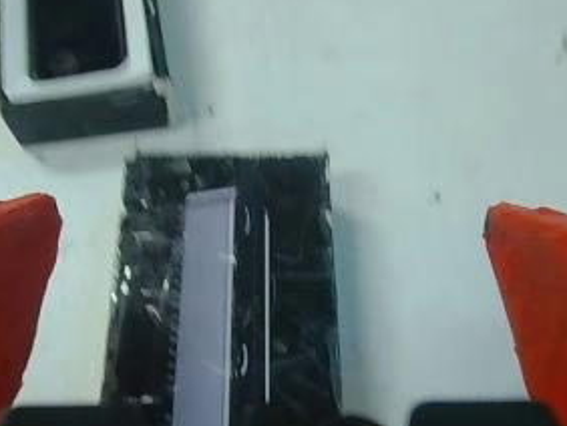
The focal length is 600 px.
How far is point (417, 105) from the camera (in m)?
0.197
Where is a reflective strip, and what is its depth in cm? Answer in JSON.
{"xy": [204, 312], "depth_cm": 14.4}
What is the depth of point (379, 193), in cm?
18.5
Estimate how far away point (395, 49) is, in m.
0.206
